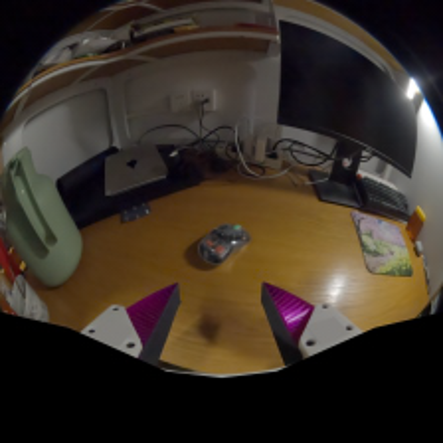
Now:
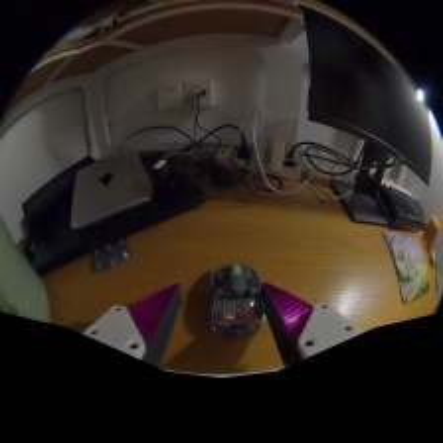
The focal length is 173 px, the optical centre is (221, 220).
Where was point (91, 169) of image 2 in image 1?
[119, 156]
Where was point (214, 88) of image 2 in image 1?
[216, 96]
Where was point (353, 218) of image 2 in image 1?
[320, 198]
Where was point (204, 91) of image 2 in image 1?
[207, 99]
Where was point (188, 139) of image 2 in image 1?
[195, 136]
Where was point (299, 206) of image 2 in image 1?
[274, 187]
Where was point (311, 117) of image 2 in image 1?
[280, 121]
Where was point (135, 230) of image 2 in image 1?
[154, 197]
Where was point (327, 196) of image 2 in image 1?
[300, 181]
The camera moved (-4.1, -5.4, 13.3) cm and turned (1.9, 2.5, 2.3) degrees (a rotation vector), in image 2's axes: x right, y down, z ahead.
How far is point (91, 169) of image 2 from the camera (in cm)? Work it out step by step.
Match in image 1: (119, 156)
Lens distortion: too large to triangulate
Depth by eye: about 33.5 cm
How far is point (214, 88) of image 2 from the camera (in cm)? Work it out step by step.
Match in image 1: (216, 96)
Lens distortion: too large to triangulate
Depth by eye: about 38.9 cm
